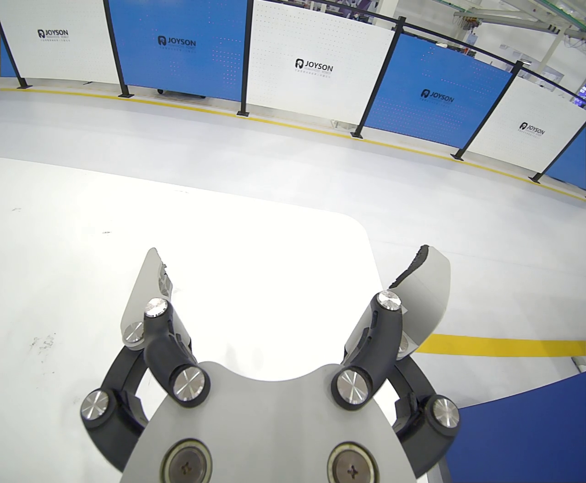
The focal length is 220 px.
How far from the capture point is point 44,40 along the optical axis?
1.809 meters

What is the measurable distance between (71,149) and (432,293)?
2137 mm

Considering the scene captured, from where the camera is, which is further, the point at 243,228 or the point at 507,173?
the point at 507,173

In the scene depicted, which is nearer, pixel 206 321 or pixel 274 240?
pixel 206 321

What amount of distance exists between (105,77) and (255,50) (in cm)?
146.2

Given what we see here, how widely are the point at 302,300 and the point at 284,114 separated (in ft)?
8.463

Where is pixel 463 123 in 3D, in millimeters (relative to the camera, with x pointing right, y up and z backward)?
(2086, 1270, -2356)

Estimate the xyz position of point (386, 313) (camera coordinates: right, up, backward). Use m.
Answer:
(0.038, -0.028, -0.078)

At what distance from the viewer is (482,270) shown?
1.376 metres

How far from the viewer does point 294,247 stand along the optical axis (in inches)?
14.16

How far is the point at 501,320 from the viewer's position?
1.142 m

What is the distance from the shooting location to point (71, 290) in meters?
0.263

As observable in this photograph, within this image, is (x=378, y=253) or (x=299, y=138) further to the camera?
(x=299, y=138)

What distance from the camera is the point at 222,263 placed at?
1.055 ft

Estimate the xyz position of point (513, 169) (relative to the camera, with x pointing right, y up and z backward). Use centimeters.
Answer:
(319.4, 90.7, -276.6)

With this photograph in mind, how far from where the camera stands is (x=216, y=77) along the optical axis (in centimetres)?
216.7

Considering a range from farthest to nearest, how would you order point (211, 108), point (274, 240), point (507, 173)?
point (507, 173) > point (211, 108) > point (274, 240)

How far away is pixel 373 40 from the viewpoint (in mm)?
1934

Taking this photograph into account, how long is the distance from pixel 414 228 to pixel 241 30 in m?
2.245

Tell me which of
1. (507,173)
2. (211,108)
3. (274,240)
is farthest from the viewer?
(507,173)

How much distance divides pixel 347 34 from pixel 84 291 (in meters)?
2.665

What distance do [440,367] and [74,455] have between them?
1.256 meters

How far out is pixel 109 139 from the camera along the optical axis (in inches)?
65.02
